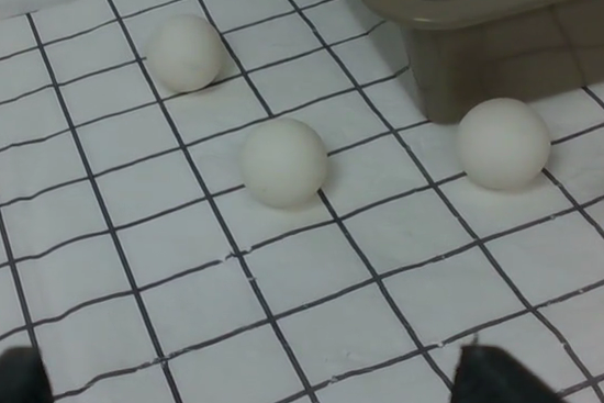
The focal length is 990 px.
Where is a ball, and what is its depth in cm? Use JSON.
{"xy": [503, 132], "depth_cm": 43.2}
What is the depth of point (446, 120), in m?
0.476
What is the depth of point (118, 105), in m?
0.521
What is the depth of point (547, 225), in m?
0.433
